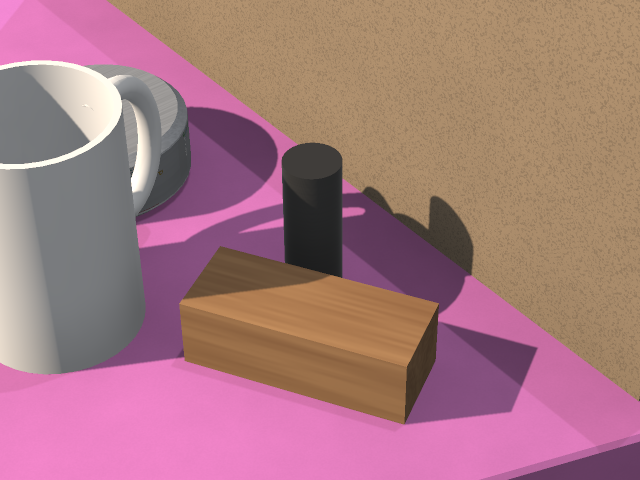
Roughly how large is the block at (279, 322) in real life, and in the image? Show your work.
True size ≈ 10.0 cm
Edge pixels: (185, 295), (431, 367)
Size in pixels = √((431 − 185)² + (367 − 295)²) = 256 px
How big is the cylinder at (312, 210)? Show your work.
True size ≈ 5.3 cm
Edge pixels: (312, 143), (312, 269)
Size in pixels = 269 − 143 = 126 px
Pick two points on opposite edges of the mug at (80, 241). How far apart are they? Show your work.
True size ≈ 12.0 cm
Edge pixels: (80, 369), (81, 66)
Size in pixels = √((81 − 80)² + (369 − 66)²) = 303 px
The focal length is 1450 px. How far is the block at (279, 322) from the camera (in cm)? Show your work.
Distance = focal length × true size ÷ size in pixels = 1450 × 10.0 ÷ 256 = 56.6 cm
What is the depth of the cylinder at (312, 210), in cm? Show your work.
Distance = focal length × true size ÷ size in pixels = 1450 × 5.3 ÷ 126 = 61.0 cm
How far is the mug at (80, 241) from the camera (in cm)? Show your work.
Distance = focal length × true size ÷ size in pixels = 1450 × 12.0 ÷ 303 = 57.4 cm
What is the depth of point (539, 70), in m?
0.528
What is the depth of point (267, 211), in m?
0.654
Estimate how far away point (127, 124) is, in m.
0.646
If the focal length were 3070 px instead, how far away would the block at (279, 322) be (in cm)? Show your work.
Distance = focal length × true size ÷ size in pixels = 3070 × 10.0 ÷ 256 = 119.9 cm
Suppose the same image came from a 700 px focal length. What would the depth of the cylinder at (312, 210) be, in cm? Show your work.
Distance = focal length × true size ÷ size in pixels = 700 × 5.3 ÷ 126 = 29.4 cm
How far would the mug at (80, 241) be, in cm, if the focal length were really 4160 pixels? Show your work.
Distance = focal length × true size ÷ size in pixels = 4160 × 12.0 ÷ 303 = 164.8 cm
